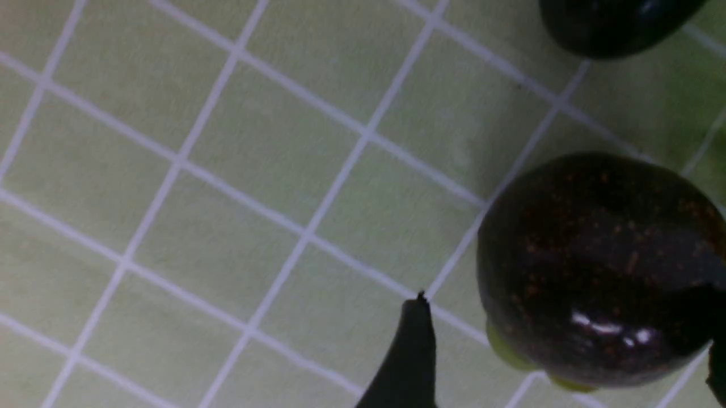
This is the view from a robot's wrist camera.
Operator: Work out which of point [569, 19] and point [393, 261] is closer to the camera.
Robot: point [569, 19]
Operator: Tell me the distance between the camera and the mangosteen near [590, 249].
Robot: 4.6 inches
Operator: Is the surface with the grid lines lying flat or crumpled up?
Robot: Lying flat
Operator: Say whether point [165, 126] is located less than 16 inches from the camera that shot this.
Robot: yep
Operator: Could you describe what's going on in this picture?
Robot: A shiny, dark brownish-purple round object that looks like a mangosteen, with bits of green at its lower edge, sits on a pale green surface with a grid of light lines. Another dark, glossy object is partly visible at the top edge. Dark shapes that look like gripper fingers poke in from the bottom and right.
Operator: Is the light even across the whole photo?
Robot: No, it's dimmer toward the right
